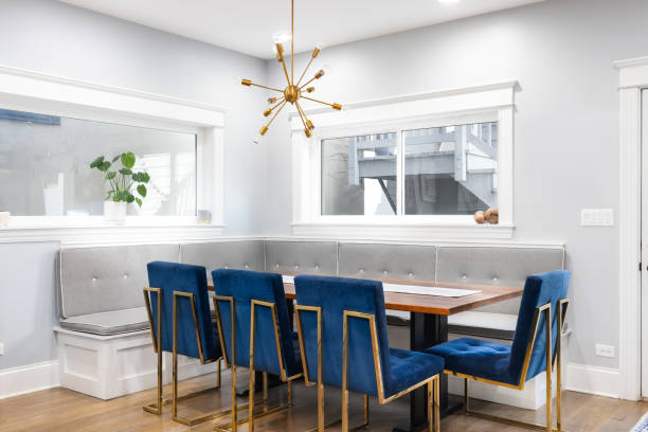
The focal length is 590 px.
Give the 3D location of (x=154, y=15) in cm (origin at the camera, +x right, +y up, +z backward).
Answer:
(-119, 140, -411)

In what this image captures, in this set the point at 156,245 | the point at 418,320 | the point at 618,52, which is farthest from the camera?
the point at 156,245

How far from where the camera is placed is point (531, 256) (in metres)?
3.75

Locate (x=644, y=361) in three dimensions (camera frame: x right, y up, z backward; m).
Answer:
(1.90, -0.86, -3.48)

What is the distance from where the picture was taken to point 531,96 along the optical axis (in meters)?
3.88

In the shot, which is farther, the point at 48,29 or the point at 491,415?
the point at 48,29

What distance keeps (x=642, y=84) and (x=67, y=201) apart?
372 centimetres

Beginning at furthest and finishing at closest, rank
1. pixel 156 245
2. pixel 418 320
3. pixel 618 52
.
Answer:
pixel 156 245
pixel 618 52
pixel 418 320

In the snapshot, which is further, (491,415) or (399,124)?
(399,124)

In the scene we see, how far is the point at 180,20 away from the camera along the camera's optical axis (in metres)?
4.23

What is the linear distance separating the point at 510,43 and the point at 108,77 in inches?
109

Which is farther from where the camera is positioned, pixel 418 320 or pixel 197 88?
pixel 197 88

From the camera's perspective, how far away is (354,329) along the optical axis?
234 centimetres

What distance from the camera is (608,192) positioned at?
3584 mm

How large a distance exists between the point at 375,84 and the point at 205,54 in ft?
4.60

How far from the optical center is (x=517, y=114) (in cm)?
394

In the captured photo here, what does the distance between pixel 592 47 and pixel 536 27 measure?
396 millimetres

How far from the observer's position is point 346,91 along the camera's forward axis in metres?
4.78

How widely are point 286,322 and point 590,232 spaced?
6.91 ft

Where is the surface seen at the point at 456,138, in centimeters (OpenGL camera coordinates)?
(98, 57, -434)

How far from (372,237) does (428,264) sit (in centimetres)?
63

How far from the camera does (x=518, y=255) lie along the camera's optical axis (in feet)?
12.5

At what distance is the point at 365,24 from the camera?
4.34m
